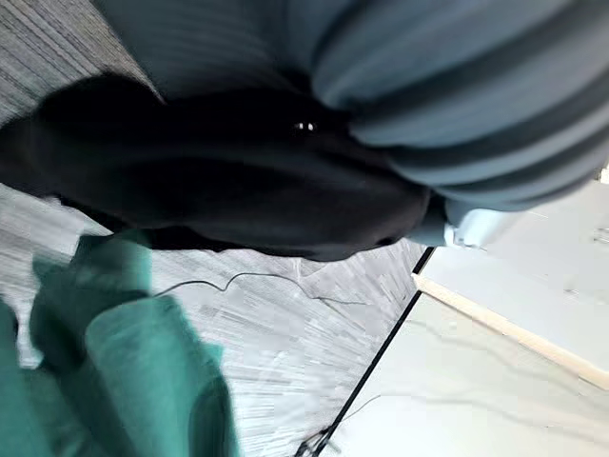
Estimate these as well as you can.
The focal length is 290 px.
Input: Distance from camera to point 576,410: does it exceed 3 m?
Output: no
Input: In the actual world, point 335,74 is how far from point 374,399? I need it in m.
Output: 2.33 m
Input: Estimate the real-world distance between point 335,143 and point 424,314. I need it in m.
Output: 2.19 m
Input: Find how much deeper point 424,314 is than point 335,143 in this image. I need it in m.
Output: 1.96 m
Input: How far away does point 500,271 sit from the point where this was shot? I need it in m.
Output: 1.58 m
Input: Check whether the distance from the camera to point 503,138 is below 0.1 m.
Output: yes
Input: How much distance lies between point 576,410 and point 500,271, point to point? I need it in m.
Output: 0.86 m
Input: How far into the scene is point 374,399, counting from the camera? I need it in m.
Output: 2.04 m
